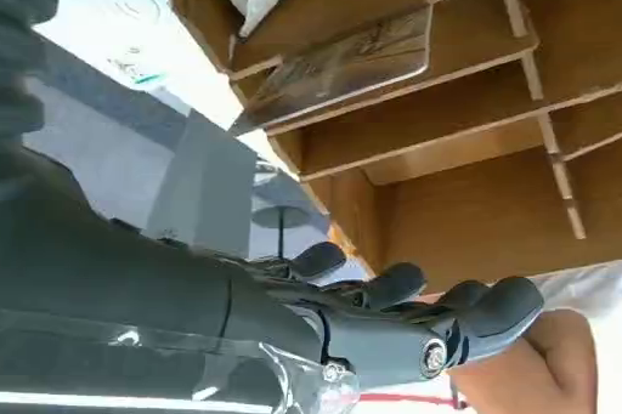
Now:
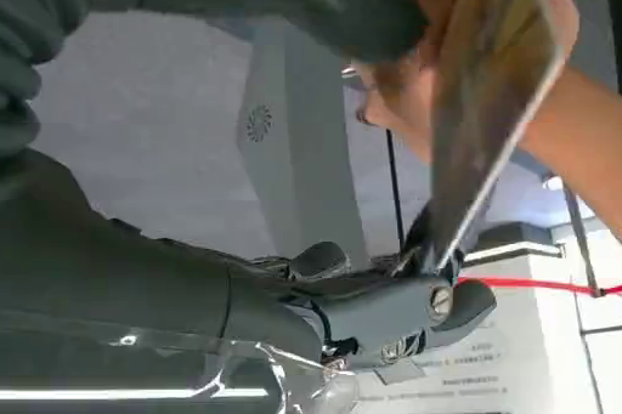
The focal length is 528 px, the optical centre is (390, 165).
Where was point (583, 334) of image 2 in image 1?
out of view
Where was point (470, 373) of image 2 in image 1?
out of view
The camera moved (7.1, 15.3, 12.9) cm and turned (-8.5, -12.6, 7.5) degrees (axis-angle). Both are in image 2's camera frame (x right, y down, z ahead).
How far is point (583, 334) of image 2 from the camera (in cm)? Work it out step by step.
Same point in image 1: out of view, so can't triangulate
Depth: about 426.1 cm
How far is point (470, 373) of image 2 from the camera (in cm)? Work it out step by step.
Same point in image 1: out of view, so can't triangulate
Depth: about 430.1 cm
